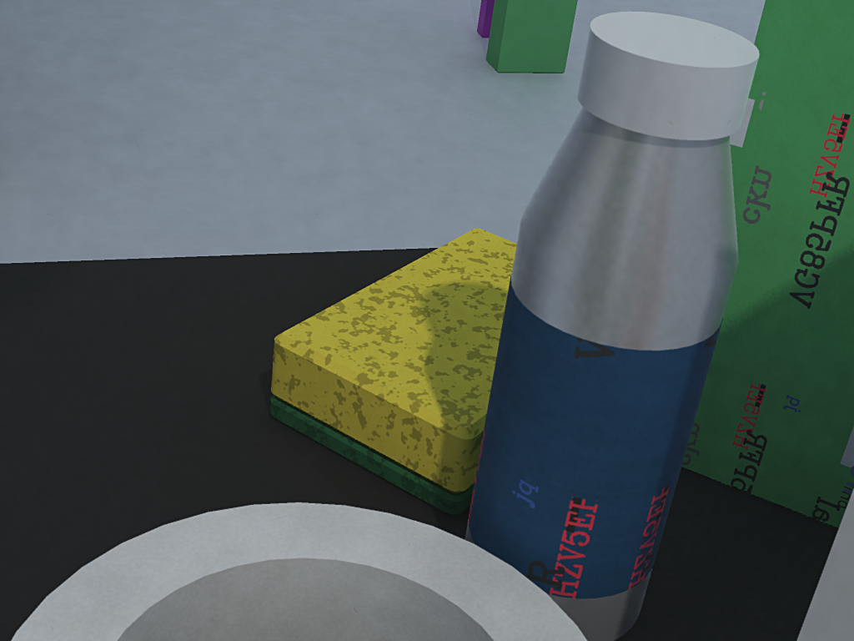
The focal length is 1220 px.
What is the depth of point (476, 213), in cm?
202.8
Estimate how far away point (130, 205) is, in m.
1.90
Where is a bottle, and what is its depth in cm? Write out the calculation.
Position in the image: (614, 316)
Edge pixels: (536, 585), (689, 18)
Apparent span = √((689 - 536)² + (585 - 18)²) = 587 px
Real span ≈ 11.7 cm
Depth = focal length × real span / apparent span = 1220 × 11.7 / 587 = 24.3 cm
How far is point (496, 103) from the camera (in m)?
2.49
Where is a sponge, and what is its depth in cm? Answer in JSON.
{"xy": [404, 369], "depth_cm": 30.4}
